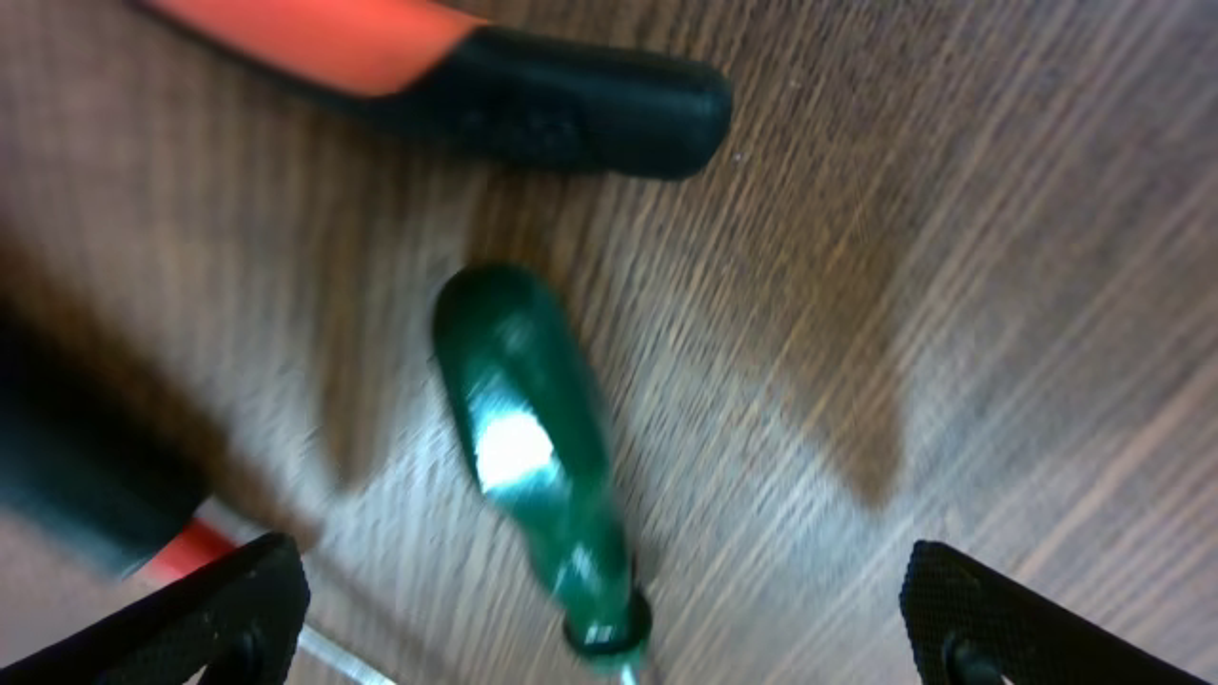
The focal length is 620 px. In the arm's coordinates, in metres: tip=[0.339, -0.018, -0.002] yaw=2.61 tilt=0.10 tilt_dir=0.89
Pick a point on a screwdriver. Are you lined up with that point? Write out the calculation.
Screwdriver: pixel (530, 419)
Spot straight below the gripper: (601, 567)
Error right in the picture ≈ -0.008 m
Error up in the picture ≈ 0.034 m
Picture right, in the arm's axes = (cos(yaw), sin(yaw)) = (cos(2.61), sin(2.61)) = (-0.862, 0.507)
Picture up, in the arm's axes = (-sin(yaw), cos(yaw)) = (-0.507, -0.862)
Move = error right × picture right + error up × picture up = -0.008 × (-0.862, 0.507) + 0.034 × (-0.507, -0.862) = (-0.010, -0.033) m
Target = tip + move = (0.339, -0.018) + (-0.010, -0.033) = (0.329, -0.051) m
Distance to move = √((-0.010)² + (-0.033)²) = 0.034 m
Lined up (within 0.02 m)? 0.034 ≥ 0.02, so no
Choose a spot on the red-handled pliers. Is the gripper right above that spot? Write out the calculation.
Red-handled pliers: pixel (552, 103)
Spot straight below the gripper: (601, 567)
Error right in the picture ≈ -0.004 m
Error up in the picture ≈ 0.068 m
Picture right, in the arm's axes = (cos(yaw), sin(yaw)) = (cos(2.61), sin(2.61)) = (-0.862, 0.507)
Picture up, in the arm's axes = (-sin(yaw), cos(yaw)) = (-0.507, -0.862)
Move = error right × picture right + error up × picture up = -0.004 × (-0.862, 0.507) + 0.068 × (-0.507, -0.862) = (-0.031, -0.061) m
Target = tip + move = (0.339, -0.018) + (-0.031, -0.061) = (0.308, -0.079) m
Distance to move = √((-0.031)² + (-0.061)²) = 0.068 m
Lined up (within 0.02 m)? 0.068 ≥ 0.02, so no
